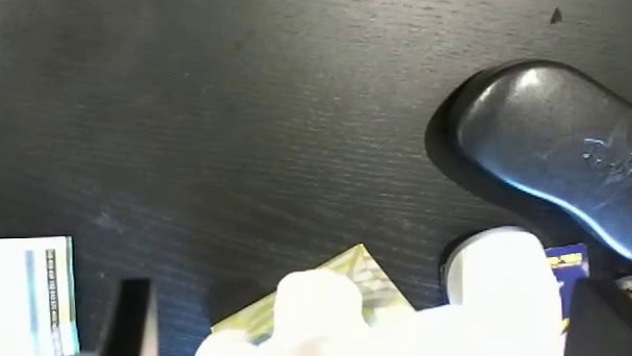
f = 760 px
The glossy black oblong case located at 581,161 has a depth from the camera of 449 mm.
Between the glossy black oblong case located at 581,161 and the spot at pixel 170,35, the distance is 244 mm.
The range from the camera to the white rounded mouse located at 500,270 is 471 mm.
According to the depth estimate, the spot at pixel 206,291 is 478 mm from the camera.
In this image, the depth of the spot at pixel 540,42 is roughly 482 mm.
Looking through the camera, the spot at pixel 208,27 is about 454 mm away.
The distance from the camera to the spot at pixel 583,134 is 446 mm.
